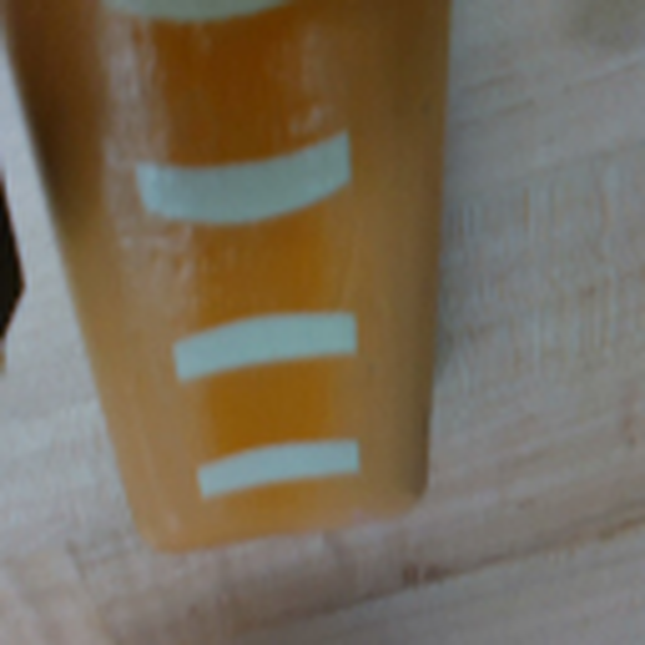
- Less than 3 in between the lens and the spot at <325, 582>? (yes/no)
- no
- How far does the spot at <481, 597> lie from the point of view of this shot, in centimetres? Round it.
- 14 cm
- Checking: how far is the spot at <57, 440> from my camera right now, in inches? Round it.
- 4 in
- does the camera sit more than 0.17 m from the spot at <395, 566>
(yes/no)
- no
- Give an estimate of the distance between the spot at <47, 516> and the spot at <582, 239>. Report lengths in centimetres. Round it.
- 10 cm
